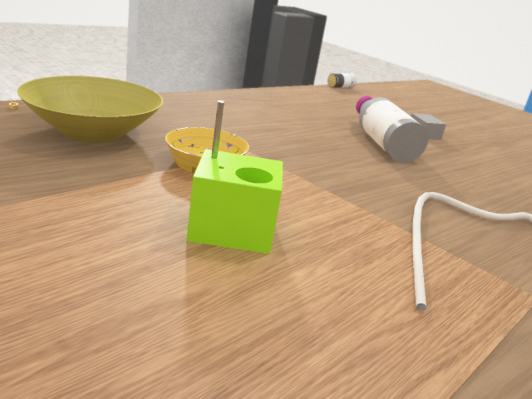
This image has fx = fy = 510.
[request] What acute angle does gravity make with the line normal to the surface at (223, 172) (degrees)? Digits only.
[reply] 2
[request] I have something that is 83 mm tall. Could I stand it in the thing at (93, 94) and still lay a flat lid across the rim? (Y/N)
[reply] N.
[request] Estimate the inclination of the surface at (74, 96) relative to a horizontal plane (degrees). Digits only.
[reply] 44
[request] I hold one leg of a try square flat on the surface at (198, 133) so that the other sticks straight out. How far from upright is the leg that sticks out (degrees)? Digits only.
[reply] 65
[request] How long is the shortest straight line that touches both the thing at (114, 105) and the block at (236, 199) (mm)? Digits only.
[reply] 125
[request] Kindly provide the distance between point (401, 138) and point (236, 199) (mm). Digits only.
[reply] 319
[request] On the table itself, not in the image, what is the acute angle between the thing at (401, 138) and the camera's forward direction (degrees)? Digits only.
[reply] 14
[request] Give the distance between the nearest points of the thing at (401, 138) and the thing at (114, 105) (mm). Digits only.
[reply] 270
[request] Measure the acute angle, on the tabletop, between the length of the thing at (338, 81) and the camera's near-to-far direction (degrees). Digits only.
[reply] 54
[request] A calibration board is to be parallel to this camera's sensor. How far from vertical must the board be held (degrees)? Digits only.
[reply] 26
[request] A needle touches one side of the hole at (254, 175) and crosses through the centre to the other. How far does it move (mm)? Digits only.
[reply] 29
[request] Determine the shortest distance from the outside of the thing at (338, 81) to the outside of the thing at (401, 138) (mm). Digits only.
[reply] 194
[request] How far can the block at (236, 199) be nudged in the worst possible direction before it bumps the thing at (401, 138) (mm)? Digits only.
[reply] 240
